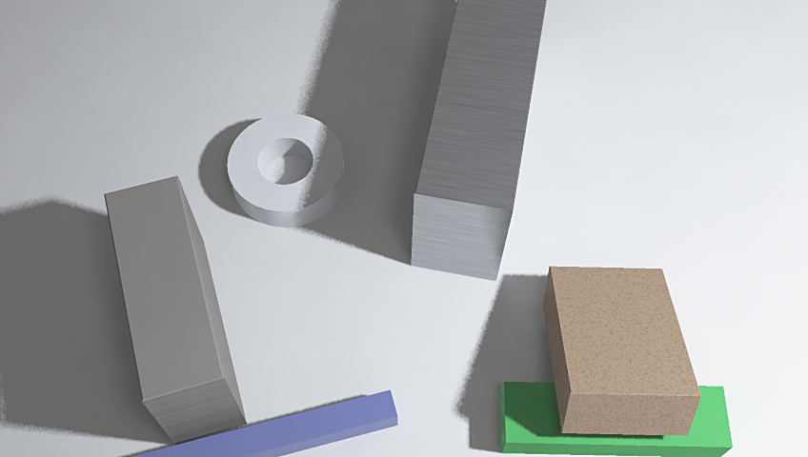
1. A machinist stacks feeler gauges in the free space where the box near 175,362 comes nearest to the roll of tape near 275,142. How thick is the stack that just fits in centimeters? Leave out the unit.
3.0
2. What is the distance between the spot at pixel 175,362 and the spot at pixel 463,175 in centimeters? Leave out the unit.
16.2
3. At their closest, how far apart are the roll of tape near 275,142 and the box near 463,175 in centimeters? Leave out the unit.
4.9
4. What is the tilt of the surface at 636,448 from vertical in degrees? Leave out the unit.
2
